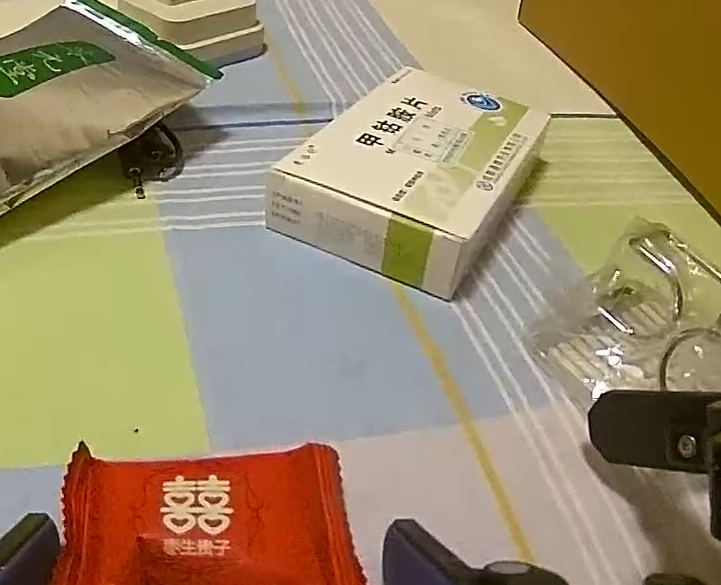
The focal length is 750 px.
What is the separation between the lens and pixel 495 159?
0.270 meters

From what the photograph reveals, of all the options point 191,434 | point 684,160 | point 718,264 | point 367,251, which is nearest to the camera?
point 191,434

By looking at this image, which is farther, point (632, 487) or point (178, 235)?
point (178, 235)

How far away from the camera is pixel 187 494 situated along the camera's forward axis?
13.7 centimetres

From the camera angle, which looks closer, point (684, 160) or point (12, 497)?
point (12, 497)

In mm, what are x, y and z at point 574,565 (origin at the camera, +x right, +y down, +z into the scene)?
(55, 65, 171)

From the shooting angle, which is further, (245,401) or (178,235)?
(178,235)

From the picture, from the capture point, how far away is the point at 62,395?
0.609 feet

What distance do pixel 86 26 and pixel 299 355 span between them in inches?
6.86

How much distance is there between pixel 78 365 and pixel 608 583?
0.152 metres

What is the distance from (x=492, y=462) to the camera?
0.192 m

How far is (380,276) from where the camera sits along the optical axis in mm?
245

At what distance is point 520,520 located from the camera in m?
0.179

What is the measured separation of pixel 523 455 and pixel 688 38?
0.751 ft

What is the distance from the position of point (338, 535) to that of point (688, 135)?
277 mm

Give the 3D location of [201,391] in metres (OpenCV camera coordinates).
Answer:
(-0.042, 0.026, 0.195)

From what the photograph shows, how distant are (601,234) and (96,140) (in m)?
0.194

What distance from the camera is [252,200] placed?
0.877ft

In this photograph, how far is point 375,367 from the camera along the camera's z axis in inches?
8.37

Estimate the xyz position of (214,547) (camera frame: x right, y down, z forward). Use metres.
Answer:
(-0.026, 0.047, 0.130)

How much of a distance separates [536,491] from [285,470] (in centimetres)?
7.7

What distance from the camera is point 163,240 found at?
24.2 cm

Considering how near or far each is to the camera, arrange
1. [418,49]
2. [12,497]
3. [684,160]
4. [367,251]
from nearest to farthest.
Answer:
1. [12,497]
2. [367,251]
3. [684,160]
4. [418,49]
